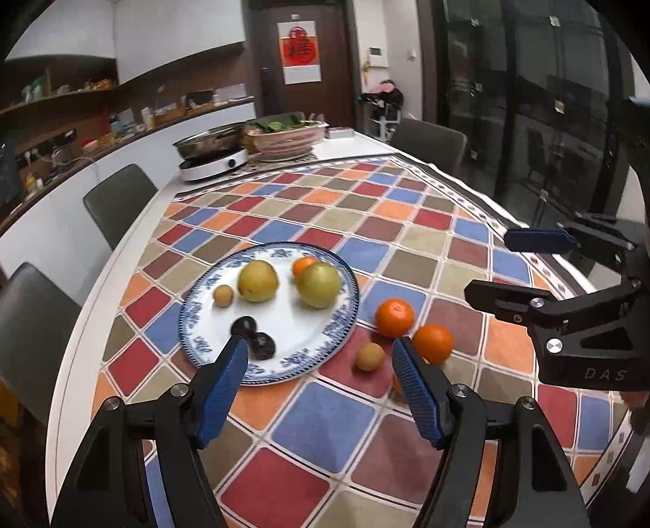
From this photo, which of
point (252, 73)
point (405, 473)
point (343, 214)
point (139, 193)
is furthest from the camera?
point (252, 73)

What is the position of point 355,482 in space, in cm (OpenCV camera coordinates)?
(2.5, 16.8, 14.2)

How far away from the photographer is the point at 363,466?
15.2 cm

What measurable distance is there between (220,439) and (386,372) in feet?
0.546

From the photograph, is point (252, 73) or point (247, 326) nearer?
point (247, 326)

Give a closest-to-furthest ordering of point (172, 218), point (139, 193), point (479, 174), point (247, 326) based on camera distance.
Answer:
point (247, 326) → point (172, 218) → point (139, 193) → point (479, 174)

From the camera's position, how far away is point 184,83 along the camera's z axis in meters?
1.474

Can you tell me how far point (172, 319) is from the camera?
288 millimetres

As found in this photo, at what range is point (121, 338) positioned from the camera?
261mm

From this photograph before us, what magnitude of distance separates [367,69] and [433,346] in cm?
248.6

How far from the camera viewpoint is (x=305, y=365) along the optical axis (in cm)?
21.8

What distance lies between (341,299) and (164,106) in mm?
2304

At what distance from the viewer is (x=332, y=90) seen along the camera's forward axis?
2.051 meters

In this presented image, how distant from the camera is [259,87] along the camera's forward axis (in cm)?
180.1

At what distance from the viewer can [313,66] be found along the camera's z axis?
185.4 cm

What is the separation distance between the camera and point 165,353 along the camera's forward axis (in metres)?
0.246

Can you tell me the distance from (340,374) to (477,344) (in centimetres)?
15.0

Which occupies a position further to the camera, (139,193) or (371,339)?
(139,193)

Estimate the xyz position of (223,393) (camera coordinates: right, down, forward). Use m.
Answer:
(-0.037, 0.046, 0.078)

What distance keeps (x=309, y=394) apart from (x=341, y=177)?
20.98 inches

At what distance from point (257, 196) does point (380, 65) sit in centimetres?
220.0

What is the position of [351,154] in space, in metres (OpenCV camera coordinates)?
(0.091, -0.367, 0.794)

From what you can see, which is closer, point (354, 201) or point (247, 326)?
point (247, 326)
